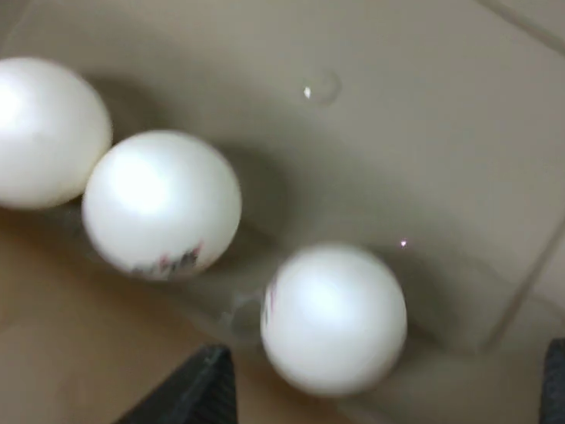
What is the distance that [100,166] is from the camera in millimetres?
179

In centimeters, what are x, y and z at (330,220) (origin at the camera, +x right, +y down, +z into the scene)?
(1.5, 0.3, 20.9)

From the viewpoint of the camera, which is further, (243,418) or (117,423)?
(243,418)

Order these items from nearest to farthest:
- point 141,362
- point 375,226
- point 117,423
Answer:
point 117,423
point 141,362
point 375,226

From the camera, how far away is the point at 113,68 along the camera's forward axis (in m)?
0.213

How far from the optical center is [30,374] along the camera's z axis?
15.0 cm

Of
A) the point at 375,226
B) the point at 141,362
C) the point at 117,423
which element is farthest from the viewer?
the point at 375,226

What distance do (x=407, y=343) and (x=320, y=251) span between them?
1.90 inches

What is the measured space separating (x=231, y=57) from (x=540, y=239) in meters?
0.108

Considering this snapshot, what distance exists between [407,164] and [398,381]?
0.216 ft

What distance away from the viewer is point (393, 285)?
0.181 m

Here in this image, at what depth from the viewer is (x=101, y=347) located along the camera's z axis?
17.1 cm

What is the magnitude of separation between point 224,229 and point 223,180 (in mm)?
13

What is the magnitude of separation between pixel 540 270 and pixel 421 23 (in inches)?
3.30

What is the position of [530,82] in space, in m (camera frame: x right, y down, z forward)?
(0.076, -0.040, 0.207)

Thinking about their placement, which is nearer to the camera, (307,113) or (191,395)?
(191,395)

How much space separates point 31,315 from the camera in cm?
16.9

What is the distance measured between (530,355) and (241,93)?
0.389 ft

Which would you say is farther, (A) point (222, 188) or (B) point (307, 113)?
(B) point (307, 113)

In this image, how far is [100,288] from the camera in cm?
19.8

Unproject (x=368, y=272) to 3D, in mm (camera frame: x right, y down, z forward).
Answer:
(22, 16, 178)

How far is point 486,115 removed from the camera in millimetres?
207

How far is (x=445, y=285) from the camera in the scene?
0.208 meters
